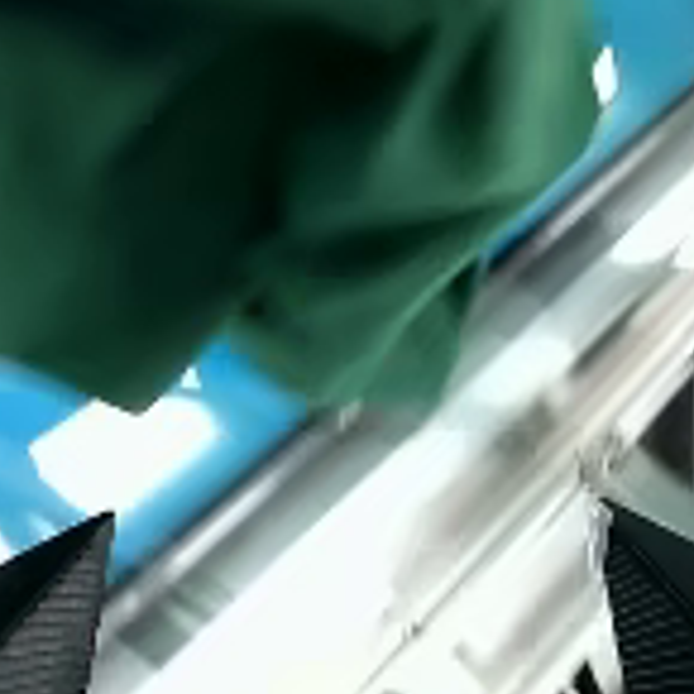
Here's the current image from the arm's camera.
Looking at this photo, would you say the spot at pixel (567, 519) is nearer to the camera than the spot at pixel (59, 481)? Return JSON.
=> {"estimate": false}
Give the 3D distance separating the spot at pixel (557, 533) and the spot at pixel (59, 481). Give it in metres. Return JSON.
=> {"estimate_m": 0.312}
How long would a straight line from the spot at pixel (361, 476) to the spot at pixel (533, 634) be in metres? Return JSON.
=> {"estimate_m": 0.216}
